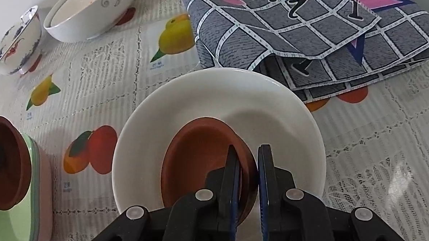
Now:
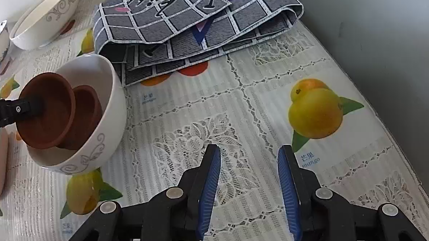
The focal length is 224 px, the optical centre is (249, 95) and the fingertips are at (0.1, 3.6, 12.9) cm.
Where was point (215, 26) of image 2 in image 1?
[369, 44]
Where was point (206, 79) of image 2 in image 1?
[371, 109]
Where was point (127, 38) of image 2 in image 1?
[285, 48]
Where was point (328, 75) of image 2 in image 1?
out of view
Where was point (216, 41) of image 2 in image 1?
[378, 63]
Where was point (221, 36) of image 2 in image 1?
[383, 58]
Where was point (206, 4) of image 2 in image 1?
[350, 13]
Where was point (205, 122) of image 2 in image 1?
[385, 163]
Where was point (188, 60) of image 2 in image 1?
[349, 84]
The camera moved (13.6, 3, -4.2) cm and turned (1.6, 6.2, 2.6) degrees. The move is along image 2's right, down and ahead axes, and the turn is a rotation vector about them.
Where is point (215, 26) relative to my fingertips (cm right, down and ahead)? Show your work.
Match in image 1: (369, 44)
Lens distortion: too large to triangulate
Estimated depth ≈ 25.1 cm
Right of the camera ≈ -4.0 cm
Down from the camera ≈ -8.0 cm
Offset = (right, down, depth) - fingertips = (-4.0, -8.0, 25.1) - (0.1, 3.6, 12.9) = (-4.1, -11.6, 12.2) cm
Would the fingertips close on that exact spot? no
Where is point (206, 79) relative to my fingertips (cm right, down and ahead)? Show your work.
Match in image 1: (371, 109)
Lens distortion: too large to triangulate
Estimated depth ≈ 23.3 cm
Right of the camera = (x - centre x) * depth / focal length = (206 - 249) * 23.3 / 224 = -4.5 cm
Down from the camera = (y - centre y) * depth / focal length = (79 - 95) * 23.3 / 224 = -1.7 cm
Offset = (right, down, depth) - fingertips = (-4.5, -1.7, 23.3) - (0.1, 3.6, 12.9) = (-4.6, -5.3, 10.4) cm
Would the fingertips close on that exact spot? no
